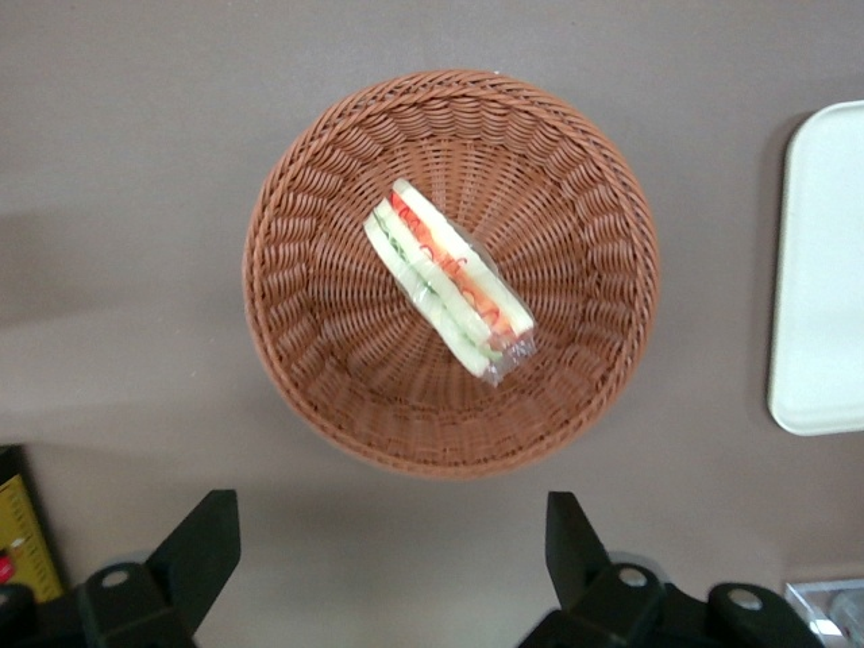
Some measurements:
tool-frame move to the reddish-brown woven basket near column 508, row 161: 6.7 cm to the right, 13.8 cm up, 24.5 cm forward.
